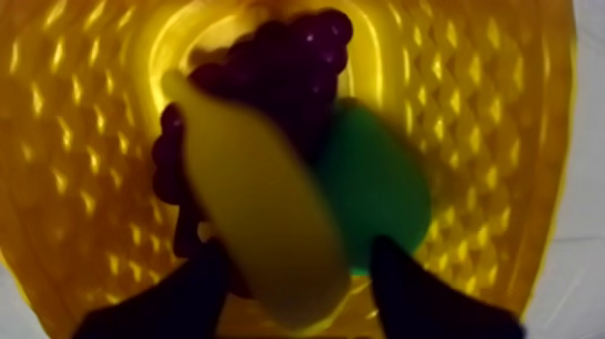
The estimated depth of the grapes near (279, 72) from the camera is 131 mm.
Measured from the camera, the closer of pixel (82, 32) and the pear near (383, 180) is pixel (82, 32).
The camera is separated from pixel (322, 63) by 138 mm.
